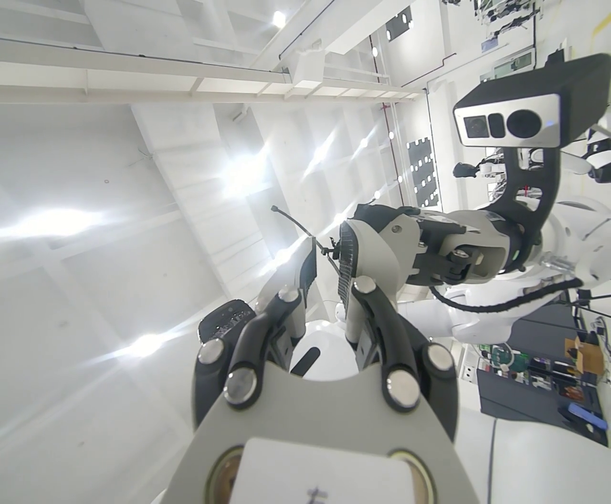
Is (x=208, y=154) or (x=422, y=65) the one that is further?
(x=422, y=65)

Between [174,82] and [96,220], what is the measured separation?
5.043 feet

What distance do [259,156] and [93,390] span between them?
3253 millimetres

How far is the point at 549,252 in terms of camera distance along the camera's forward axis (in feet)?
0.794

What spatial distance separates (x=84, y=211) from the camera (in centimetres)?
197.6

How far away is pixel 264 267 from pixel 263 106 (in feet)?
8.471

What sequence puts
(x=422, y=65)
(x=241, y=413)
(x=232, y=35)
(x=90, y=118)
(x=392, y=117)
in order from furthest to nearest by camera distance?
1. (x=392, y=117)
2. (x=422, y=65)
3. (x=232, y=35)
4. (x=90, y=118)
5. (x=241, y=413)

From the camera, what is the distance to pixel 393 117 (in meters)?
6.033

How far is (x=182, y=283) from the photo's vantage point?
2644 mm

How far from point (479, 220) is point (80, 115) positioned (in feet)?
11.159

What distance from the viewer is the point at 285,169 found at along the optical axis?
3698 millimetres

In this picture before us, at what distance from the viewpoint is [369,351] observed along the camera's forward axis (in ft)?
0.273

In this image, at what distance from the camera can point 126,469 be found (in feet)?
6.915

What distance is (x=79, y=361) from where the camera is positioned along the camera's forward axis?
1923 mm

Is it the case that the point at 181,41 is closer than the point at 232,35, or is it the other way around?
the point at 181,41

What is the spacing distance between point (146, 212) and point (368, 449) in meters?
3.097

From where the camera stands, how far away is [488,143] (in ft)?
0.527

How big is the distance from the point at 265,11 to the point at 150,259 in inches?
168.64

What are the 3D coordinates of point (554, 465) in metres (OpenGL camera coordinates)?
(0.224, -0.222, -0.201)

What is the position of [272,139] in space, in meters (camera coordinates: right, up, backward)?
(-0.852, 1.610, -3.540)

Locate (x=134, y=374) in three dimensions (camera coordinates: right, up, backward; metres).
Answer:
(-2.015, -1.473, -2.264)

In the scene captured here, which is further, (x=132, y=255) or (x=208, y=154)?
(x=208, y=154)

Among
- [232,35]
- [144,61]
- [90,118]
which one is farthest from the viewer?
[232,35]
